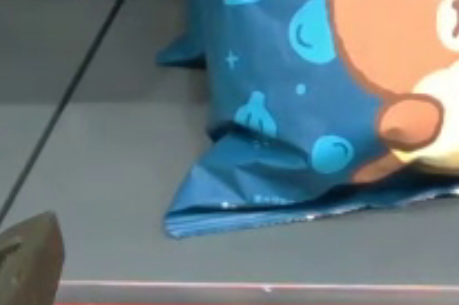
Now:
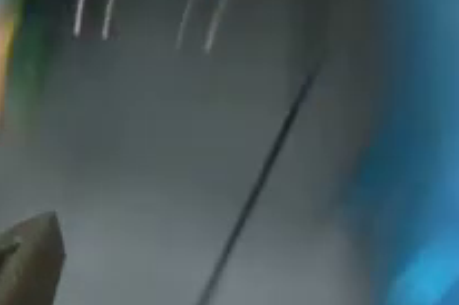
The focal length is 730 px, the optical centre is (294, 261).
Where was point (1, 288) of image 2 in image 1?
on the gripper
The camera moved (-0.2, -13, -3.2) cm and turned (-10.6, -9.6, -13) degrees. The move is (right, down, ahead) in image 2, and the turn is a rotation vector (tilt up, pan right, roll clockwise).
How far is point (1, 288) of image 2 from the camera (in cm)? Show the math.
Match in image 1: it moves with the camera, so can't triangulate
Estimated depth ≈ 10.1 cm
